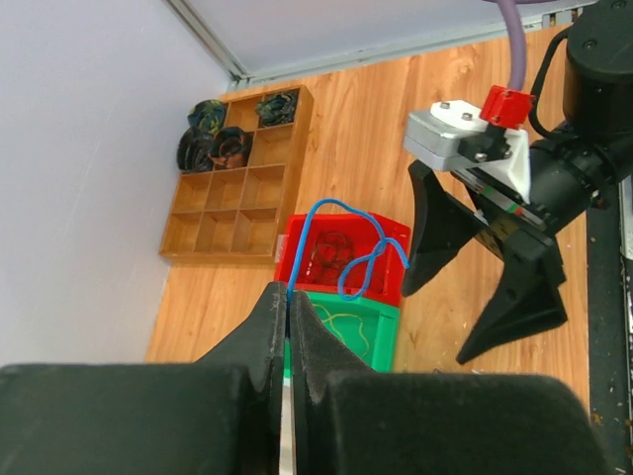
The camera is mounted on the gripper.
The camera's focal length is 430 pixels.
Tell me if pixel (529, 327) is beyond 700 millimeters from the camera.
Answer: no
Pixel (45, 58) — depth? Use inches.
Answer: about 24.6 inches
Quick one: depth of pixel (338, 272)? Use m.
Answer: about 0.672 meters
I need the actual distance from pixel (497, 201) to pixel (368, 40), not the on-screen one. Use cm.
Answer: about 71.5 centimeters
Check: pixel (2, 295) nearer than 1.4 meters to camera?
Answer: yes
